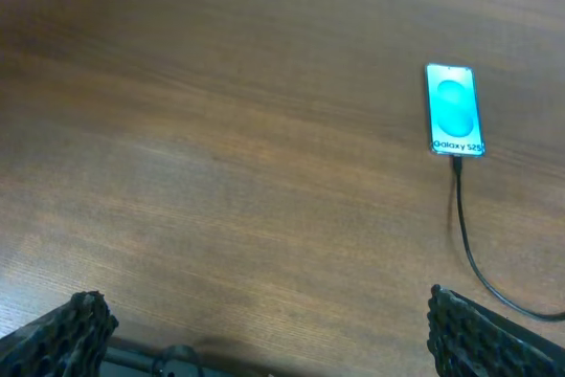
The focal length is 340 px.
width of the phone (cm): 7
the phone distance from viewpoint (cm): 46
